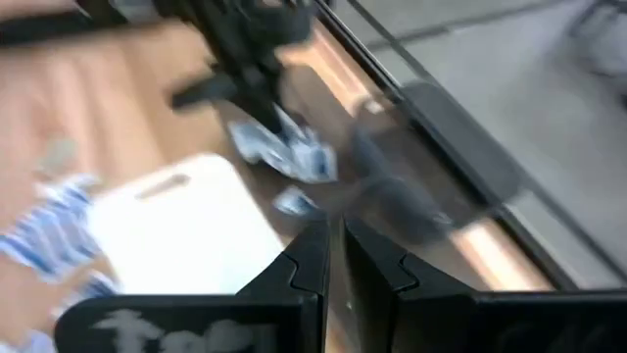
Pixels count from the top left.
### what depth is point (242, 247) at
Approximately 36.2 centimeters.

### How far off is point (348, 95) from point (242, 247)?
Around 29.6 centimeters.

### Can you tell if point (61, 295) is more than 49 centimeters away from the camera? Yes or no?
no

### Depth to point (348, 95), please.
51.7 centimeters.

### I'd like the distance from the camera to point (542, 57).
It's roughly 219.7 centimeters from the lens.

